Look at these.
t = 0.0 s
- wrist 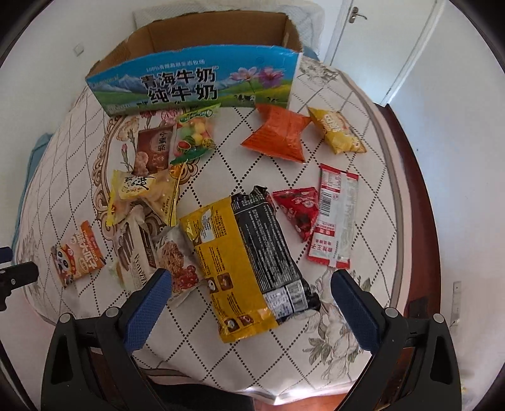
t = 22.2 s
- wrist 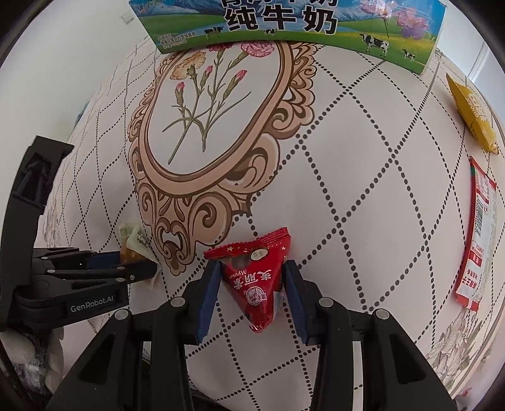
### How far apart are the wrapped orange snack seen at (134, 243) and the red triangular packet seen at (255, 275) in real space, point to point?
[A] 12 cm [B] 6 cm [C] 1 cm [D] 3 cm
A

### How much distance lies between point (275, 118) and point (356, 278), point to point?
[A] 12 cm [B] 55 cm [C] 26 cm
A

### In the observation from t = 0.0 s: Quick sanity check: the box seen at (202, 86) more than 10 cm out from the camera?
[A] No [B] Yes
B

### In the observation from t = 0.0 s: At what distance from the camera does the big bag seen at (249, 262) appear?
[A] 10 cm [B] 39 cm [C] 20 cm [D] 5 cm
C

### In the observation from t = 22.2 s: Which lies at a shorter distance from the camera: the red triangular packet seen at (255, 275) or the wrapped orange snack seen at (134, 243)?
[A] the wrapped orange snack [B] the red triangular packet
B

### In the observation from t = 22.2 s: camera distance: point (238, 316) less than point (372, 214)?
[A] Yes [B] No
B

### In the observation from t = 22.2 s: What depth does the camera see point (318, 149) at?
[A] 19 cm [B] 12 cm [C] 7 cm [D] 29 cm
B

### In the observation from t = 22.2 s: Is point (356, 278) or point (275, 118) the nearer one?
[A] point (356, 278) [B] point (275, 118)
A

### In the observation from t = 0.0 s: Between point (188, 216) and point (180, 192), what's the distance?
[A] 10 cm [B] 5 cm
B

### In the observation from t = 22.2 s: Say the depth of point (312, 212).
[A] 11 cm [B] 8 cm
A

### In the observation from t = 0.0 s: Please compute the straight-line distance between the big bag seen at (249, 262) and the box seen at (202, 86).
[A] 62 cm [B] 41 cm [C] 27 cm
C

